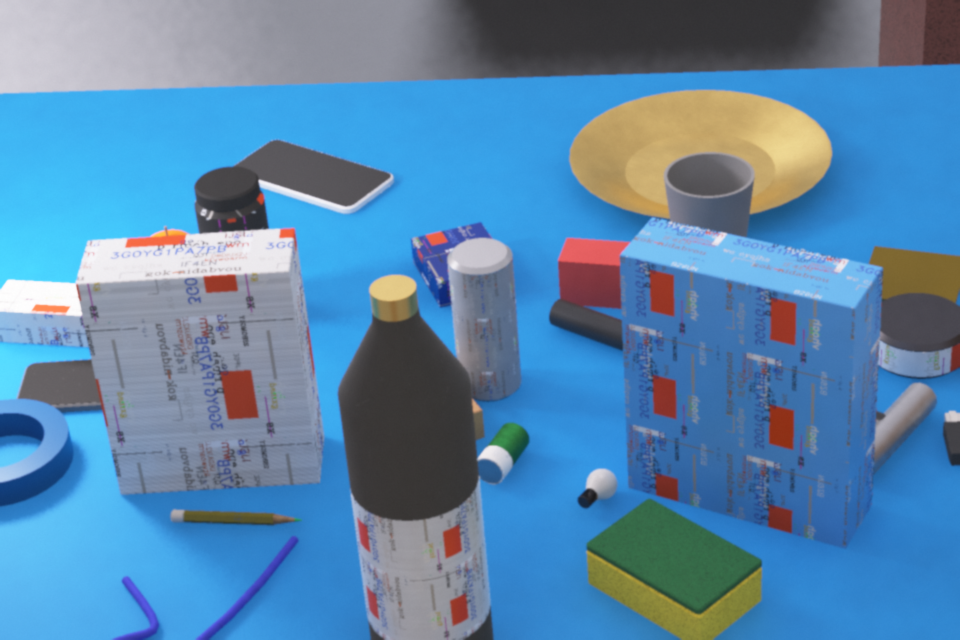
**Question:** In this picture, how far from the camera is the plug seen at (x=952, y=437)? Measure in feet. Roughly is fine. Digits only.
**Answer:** 5

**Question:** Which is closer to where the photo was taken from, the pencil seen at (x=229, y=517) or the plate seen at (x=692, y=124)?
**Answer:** pencil

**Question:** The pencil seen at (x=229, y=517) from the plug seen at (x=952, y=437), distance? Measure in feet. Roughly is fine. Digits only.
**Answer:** 2

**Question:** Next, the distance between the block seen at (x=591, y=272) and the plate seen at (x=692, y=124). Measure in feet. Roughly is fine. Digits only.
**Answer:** 1

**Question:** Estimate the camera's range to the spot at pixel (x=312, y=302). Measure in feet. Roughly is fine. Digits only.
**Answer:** 6

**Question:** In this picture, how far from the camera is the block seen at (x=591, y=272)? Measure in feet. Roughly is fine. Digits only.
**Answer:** 6

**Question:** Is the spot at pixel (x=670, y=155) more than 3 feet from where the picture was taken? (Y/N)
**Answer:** Y

